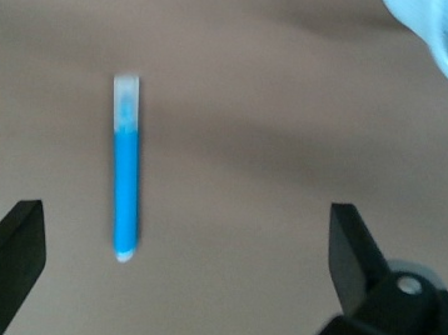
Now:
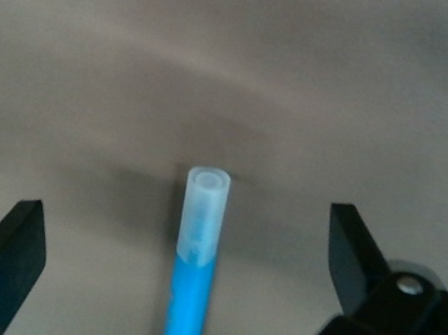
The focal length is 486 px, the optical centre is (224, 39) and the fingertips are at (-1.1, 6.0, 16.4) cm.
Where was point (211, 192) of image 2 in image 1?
[128, 87]
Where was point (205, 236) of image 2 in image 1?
[129, 115]
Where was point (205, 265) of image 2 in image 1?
[132, 134]
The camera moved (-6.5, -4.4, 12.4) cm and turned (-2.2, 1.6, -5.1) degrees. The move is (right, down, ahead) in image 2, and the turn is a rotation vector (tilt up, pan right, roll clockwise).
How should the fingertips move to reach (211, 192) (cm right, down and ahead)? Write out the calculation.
Same point in image 1: (128, 87)
Lens distortion: small
Corrected for the turn = (128, 87) rotated by (2.2, -1.6, 5.1) degrees = (111, 59)
Disparity in y = 59 − 192 = -133 px
Pixels from centre = 59 − 39 = 20 px
Depth = (focal length × move down − pixels from centre × move ahead) / disparity = (486 × (-4.4) − 20 × 12.4) / (-133) = (-2138.4 − 248) / (-133) = -2386.4 / (-133) = 17.9 cm
Right of the camera = (x − centre x) × depth / focal length = (211 − 224) × 17.9 / 486 = -0.5 cm
Down from the camera = (y − centre y) × depth / focal length = (192 − 39) × 17.9 / 486 = 5.6 cm
Offset = (right, down, depth) − fingertips = (-0.5, 5.6, 17.9) − (-1.1, 6.0, 16.4) = (0.6, -0.4, 1.5) cm
Between the fingers? no
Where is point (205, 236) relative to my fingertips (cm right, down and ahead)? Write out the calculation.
Same point in image 1: (129, 115)
Lens distortion: small
Corrected for the turn = (129, 115) rotated by (2.2, -1.6, 5.1) degrees = (110, 87)
Disparity in y = 87 − 236 = -149 px
Pixels from centre = 87 − 39 = 48 px
Depth = (focal length × move down − pixels from centre × move ahead) / disparity = (486 × (-4.4) − 48 × 12.4) / (-149) = (-2138.4 − 595.2) / (-149) = -2733.6 / (-149) = 18.3 cm
Right of the camera = (x − centre x) × depth / focal length = (205 − 224) × 18.3 / 486 = -0.7 cm
Down from the camera = (y − centre y) × depth / focal length = (236 − 39) × 18.3 / 486 = 7.4 cm
Offset = (right, down, depth) − fingertips = (-0.7, 7.4, 18.3) − (-1.1, 6.0, 16.4) = (0.4, 1.4, 1.9) cm
Between the fingers? no
